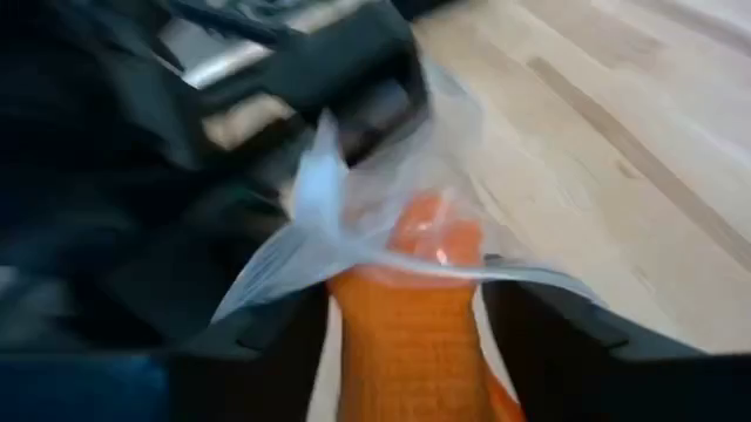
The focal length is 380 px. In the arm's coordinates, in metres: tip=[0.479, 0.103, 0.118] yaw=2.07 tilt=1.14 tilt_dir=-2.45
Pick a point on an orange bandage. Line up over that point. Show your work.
Orange bandage: at (404, 322)
Spot straight below the gripper: (411, 275)
Error right in the image ≈ 0.000 m
Error up in the image ≈ -0.019 m
Image right, in the arm's axes = (cos(yaw), sin(yaw)) = (cos(2.07), sin(2.07)) = (-0.479, 0.878)
Image up, in the arm's axes = (-sin(yaw), cos(yaw)) = (-0.878, -0.479)
Move = error right · image right + error up · image up = 0.000 · (-0.479, 0.878) + (-0.019) · (-0.878, -0.479) = (0.017, 0.009) m
New position = tip + move = (0.479, 0.103) + (0.017, 0.009) = (0.496, 0.112) m
Length of the move = √(0.017² + 0.009²) = 0.019 m
Lined up to begin with (within 0.02 m)? 0.019 < 0.02, so yes
